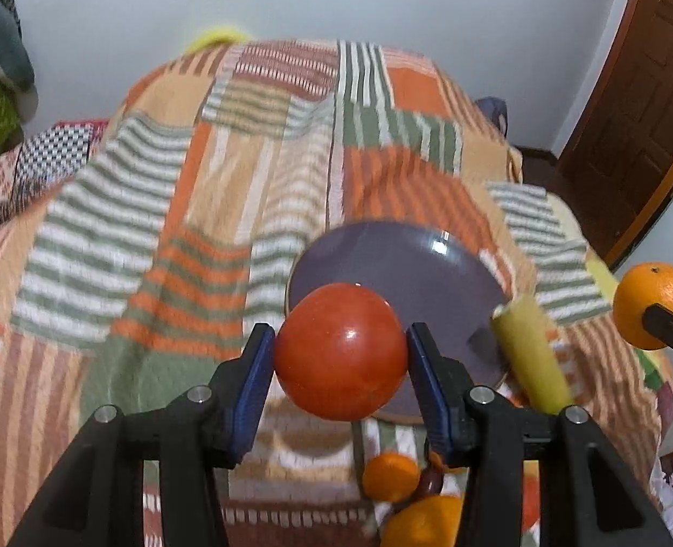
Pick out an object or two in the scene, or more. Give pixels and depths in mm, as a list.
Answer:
- glossy round red tomato-like fruit [342,351]: 103 mm
- round dark purple plate [396,266]: 289 mm

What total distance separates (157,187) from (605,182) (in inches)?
85.59

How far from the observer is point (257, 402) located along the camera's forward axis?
8.9cm

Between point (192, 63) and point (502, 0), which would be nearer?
point (192, 63)

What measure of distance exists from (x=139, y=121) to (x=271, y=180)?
18.5 centimetres

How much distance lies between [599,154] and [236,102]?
6.853ft

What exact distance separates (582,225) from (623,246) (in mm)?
828

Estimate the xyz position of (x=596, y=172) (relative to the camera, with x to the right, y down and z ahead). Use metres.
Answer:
(1.596, -0.582, 1.502)

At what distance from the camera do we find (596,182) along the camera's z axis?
1.517 m

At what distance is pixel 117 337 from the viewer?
0.612ft

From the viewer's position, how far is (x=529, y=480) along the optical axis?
17.0 centimetres

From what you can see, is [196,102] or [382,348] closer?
[382,348]

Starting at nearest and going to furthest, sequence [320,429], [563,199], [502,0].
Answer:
[320,429] → [502,0] → [563,199]

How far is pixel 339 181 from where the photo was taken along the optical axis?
360 mm

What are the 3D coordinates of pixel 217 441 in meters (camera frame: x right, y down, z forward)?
(-0.027, 0.039, 0.066)

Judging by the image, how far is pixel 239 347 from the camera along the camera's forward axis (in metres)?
0.231

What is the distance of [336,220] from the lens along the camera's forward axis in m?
0.320

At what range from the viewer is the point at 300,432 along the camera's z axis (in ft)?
0.628
